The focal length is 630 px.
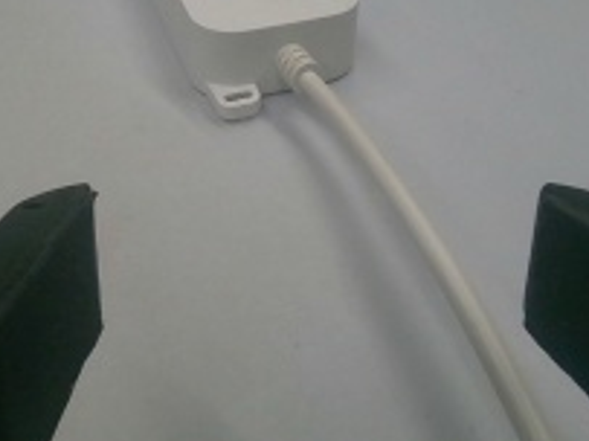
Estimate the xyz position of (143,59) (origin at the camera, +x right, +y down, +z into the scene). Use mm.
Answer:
(-63, -67, 255)

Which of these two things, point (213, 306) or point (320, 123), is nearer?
point (213, 306)

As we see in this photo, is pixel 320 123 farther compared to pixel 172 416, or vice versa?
pixel 320 123

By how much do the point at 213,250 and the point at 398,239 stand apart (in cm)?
5.9

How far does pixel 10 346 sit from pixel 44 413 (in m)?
0.014

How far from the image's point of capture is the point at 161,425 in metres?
0.159

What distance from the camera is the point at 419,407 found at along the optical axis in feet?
0.551

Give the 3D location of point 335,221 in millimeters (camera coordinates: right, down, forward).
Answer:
(13, 0, 207)

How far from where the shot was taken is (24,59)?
250 mm

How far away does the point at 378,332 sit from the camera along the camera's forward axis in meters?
0.182

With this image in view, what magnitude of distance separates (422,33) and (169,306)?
0.175 metres

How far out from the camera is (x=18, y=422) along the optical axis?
0.224ft

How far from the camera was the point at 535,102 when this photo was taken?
255 mm

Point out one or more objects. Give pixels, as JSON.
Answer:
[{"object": "cable", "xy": [419, 230]}]

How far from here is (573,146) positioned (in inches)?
9.44

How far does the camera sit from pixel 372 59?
267 millimetres

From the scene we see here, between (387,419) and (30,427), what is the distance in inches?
4.39

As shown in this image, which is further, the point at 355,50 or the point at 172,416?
the point at 355,50
